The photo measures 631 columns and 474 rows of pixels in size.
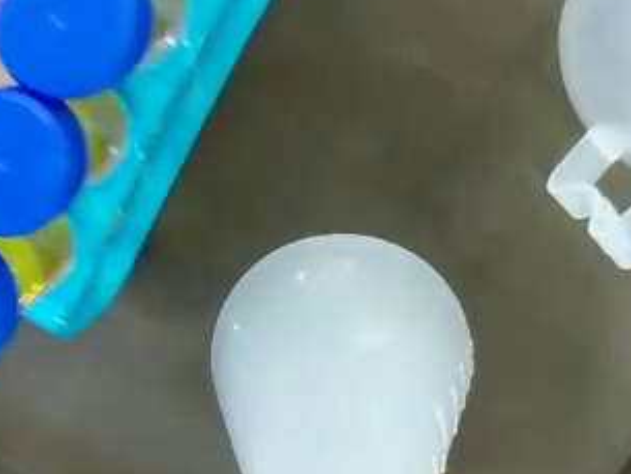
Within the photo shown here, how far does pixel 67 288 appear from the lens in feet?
0.723

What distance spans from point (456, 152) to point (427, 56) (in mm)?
35

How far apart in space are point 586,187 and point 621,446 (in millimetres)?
132

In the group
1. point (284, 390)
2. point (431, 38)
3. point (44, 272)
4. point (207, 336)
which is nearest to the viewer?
point (284, 390)

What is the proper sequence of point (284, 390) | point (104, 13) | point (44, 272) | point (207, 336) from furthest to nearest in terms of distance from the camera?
point (207, 336), point (44, 272), point (284, 390), point (104, 13)

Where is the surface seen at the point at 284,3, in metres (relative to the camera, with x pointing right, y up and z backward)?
(-0.010, 0.081, -0.252)

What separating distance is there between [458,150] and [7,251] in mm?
154

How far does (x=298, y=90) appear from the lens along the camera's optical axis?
0.259 meters

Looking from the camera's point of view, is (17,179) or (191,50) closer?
(17,179)

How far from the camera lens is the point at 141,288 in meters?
0.281

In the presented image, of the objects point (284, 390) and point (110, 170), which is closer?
point (284, 390)

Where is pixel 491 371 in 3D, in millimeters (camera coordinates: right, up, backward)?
(67, -50, -277)

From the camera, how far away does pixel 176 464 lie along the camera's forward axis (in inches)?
11.73

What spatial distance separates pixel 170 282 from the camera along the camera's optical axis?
27.9cm

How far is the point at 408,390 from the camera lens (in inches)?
7.15

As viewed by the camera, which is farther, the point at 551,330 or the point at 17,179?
the point at 551,330

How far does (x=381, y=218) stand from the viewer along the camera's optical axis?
267mm

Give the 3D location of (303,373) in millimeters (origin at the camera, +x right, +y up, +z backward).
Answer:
(-3, -33, -180)

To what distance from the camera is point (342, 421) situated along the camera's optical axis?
0.535ft

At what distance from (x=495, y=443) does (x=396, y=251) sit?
4.17 inches

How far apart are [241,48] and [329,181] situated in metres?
0.056

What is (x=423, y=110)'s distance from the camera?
25.7 centimetres
